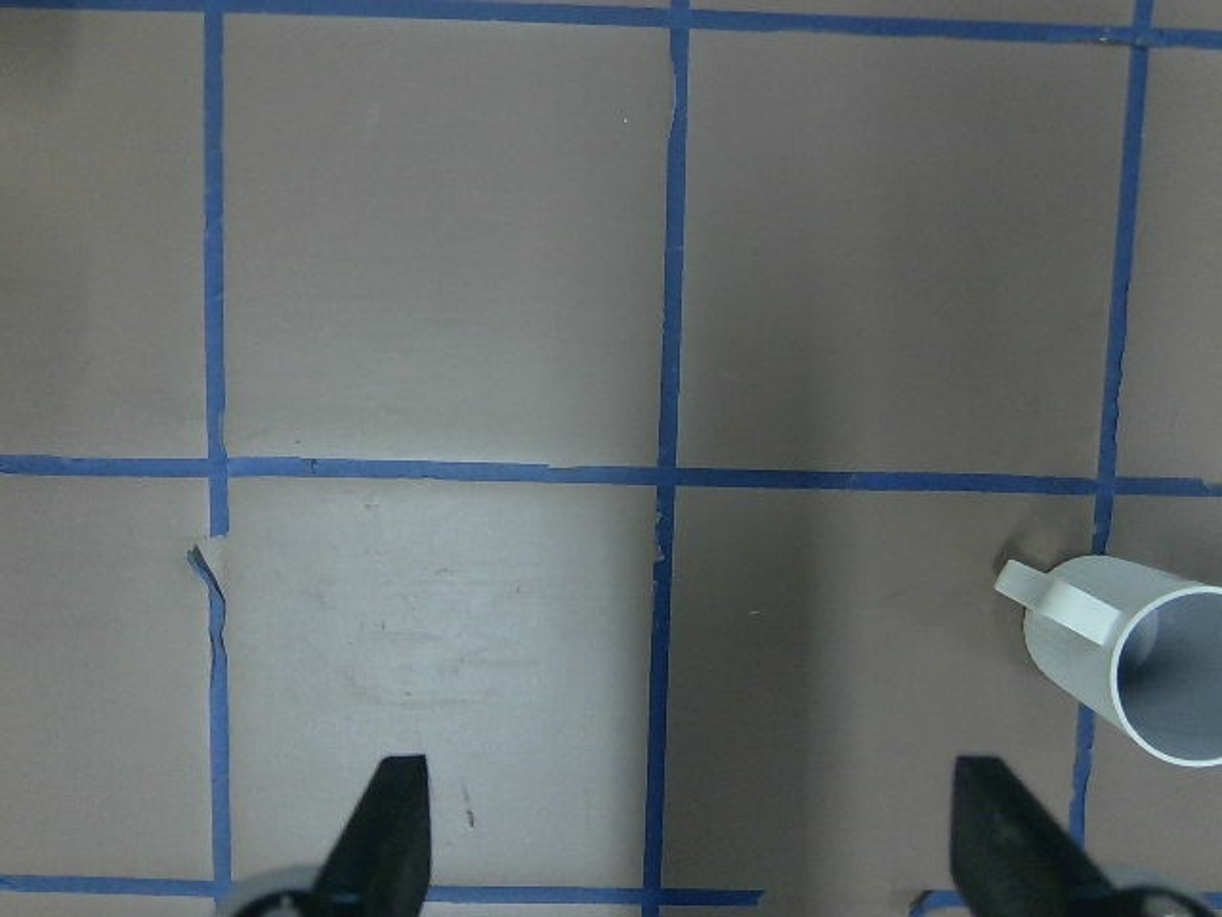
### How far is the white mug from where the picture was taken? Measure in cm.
49.1 cm.

